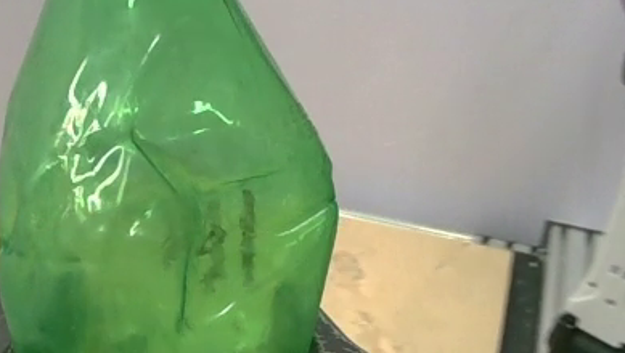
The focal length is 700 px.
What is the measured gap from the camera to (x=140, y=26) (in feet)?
0.30

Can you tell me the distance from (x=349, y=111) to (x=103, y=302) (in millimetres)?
843

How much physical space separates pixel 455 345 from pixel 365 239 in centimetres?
19.4

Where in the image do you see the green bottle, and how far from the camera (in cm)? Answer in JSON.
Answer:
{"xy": [166, 198], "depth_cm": 9.1}

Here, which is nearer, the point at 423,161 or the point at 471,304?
the point at 471,304

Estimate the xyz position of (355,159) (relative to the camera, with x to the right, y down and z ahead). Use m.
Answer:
(0.054, -0.023, 0.960)

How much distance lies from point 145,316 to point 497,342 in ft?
2.45

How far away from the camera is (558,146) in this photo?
88.0cm

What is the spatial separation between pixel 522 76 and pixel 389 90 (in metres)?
0.15

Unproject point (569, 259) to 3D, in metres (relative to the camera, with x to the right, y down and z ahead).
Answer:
(0.308, 0.101, 0.894)

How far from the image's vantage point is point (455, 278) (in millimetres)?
869

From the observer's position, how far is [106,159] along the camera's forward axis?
0.290 feet

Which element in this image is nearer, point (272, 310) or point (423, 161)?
point (272, 310)

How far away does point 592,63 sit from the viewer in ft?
2.67

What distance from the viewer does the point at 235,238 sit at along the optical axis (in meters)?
0.10

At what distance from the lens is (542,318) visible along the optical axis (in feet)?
2.68

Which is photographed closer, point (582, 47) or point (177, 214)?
point (177, 214)

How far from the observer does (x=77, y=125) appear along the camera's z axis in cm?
8.8
